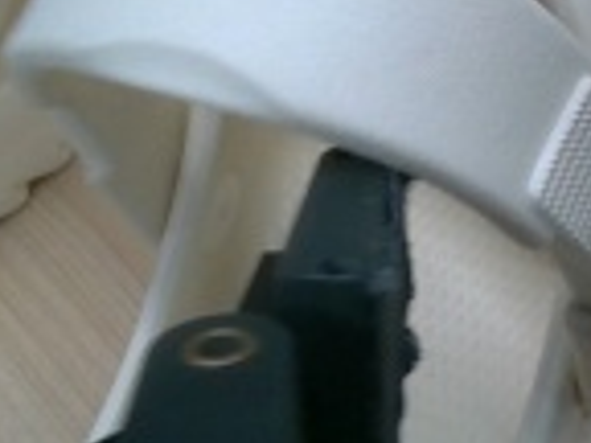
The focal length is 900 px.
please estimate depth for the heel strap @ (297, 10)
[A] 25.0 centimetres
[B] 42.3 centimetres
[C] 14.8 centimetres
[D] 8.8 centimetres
D
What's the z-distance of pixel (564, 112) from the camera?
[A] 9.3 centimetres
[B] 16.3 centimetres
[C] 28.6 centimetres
A
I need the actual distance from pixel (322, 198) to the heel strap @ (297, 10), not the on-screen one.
1.9 centimetres
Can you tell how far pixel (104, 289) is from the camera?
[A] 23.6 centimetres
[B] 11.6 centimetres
A
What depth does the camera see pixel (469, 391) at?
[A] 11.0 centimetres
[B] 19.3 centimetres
B
